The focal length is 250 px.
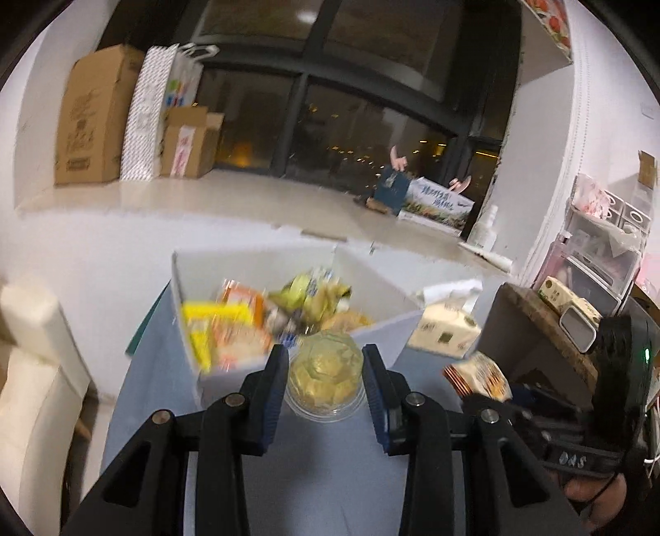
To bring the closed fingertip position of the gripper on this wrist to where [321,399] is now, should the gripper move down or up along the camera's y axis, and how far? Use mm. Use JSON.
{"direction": "down", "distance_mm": 19}

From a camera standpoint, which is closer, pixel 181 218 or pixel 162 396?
pixel 162 396

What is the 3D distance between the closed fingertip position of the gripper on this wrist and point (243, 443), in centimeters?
7.3

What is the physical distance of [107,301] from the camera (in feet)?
1.352

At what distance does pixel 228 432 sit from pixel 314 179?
0.973 metres

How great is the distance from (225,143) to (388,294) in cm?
81.1

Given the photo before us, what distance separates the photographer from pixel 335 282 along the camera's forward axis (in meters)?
0.336

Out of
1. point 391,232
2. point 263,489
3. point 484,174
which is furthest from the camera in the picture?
point 484,174

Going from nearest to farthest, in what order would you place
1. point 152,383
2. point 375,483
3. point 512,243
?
point 375,483 < point 152,383 < point 512,243

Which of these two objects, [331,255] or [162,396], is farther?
[331,255]

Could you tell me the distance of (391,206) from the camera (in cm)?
82.2

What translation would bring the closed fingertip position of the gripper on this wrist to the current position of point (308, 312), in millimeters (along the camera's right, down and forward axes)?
(-20, -2, 173)

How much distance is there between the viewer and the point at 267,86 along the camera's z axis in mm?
686

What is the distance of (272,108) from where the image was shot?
0.737 meters

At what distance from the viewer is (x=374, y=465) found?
23.0 cm

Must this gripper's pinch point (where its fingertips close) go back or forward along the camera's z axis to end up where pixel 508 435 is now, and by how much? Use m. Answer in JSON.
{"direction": "back", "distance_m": 0.079}

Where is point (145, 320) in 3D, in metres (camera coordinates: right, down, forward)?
(-0.384, 0.076, 0.440)

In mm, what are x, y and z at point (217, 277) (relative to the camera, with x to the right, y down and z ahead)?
(-155, -12, 340)

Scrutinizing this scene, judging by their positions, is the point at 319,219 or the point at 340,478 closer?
the point at 340,478

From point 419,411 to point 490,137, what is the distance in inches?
44.37

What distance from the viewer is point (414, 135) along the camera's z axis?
0.873 metres

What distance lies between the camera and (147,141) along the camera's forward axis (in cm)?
46.6

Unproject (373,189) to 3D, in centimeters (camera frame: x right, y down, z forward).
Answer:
(19.8, -39.3, 97.3)

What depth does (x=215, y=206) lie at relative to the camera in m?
0.438

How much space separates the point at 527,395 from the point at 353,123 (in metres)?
0.977

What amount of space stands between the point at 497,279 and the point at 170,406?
0.789 meters

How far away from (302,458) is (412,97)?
44.18 inches
